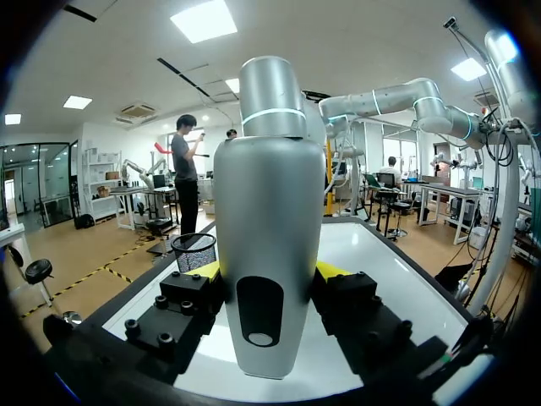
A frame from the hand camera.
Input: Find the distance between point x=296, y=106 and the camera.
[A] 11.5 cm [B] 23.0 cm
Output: [B]
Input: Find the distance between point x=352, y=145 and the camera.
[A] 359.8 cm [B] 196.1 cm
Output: [B]
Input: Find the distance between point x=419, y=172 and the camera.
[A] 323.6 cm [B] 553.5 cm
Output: [A]
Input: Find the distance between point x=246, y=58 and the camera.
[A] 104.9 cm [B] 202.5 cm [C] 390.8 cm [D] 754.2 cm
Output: [B]
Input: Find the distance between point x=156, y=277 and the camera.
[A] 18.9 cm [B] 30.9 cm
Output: [B]
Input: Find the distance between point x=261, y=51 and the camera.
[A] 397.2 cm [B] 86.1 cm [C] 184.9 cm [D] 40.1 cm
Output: [C]
